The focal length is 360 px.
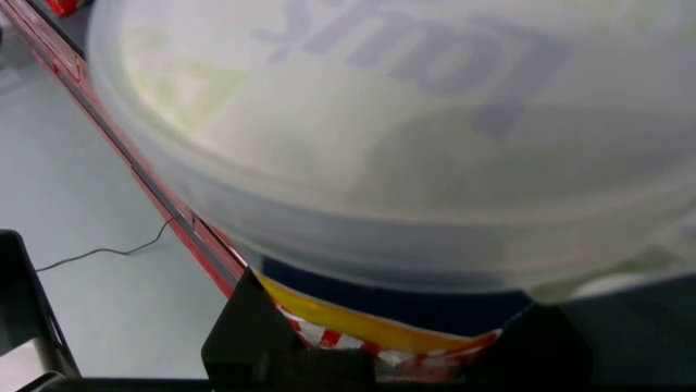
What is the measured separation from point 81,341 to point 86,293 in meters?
0.17

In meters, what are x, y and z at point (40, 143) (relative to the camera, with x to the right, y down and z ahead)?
(-1.495, -0.265, 1.745)

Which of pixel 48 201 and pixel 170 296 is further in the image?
pixel 48 201

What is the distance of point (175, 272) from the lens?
4.146 feet

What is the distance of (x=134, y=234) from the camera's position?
4.484 feet

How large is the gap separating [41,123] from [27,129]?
73mm

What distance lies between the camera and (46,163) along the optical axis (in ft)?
5.44

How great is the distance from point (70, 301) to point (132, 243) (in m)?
0.28

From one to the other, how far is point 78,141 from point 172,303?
1068 millimetres

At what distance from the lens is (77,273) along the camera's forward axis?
1.33 m

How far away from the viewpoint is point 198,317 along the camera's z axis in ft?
3.81

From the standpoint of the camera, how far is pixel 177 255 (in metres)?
1.30

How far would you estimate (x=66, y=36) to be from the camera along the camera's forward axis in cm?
57.2

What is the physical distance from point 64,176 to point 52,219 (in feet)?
0.74

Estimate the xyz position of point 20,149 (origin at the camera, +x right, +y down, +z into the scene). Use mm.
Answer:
(-1588, -232, 1738)

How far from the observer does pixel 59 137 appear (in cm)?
174.7

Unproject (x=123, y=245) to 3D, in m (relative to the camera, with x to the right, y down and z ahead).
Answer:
(-0.841, 0.185, 1.350)

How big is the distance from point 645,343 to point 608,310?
24mm

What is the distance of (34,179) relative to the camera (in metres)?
1.61
